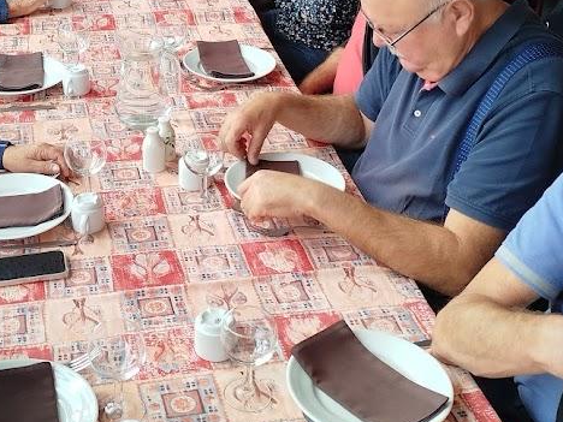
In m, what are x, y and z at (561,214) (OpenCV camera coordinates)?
(0.47, 0.00, 1.61)

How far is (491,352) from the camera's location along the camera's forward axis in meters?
1.52

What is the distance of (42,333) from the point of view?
1.54 metres

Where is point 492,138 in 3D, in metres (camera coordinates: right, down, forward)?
(0.41, -0.15, 1.84)

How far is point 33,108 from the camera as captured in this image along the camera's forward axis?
7.57 ft

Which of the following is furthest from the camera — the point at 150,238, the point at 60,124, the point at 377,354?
the point at 60,124

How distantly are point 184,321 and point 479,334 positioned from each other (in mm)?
494

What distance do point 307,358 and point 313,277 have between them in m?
0.27

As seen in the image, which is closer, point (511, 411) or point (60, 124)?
point (511, 411)

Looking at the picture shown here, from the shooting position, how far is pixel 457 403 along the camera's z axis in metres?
1.49

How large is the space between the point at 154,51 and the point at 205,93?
18 cm

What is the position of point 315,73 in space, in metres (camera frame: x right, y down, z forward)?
(0.11, -0.46, 3.03)

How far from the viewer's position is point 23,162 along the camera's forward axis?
2022mm

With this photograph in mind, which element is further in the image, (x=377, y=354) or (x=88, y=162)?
(x=88, y=162)

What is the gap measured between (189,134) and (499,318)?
946 millimetres

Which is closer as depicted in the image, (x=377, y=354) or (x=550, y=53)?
(x=377, y=354)

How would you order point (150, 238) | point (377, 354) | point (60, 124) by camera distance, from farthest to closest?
point (60, 124), point (150, 238), point (377, 354)

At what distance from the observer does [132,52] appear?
2.32 m

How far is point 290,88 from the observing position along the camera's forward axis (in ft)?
7.95

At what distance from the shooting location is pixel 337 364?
1.49 metres

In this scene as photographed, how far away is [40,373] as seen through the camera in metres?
1.42

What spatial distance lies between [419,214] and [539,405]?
1.66ft

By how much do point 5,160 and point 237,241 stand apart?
61cm
